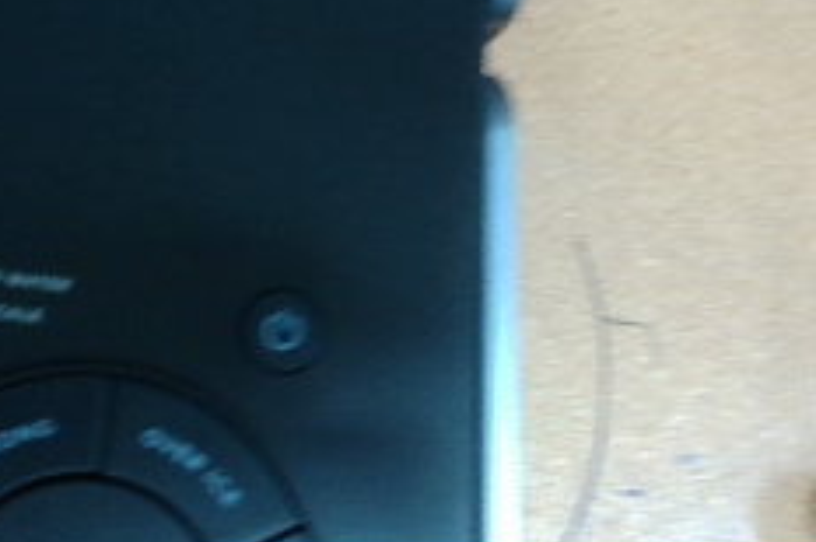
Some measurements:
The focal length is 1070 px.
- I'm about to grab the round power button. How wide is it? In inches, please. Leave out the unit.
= 0.4
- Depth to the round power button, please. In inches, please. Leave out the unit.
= 6.2
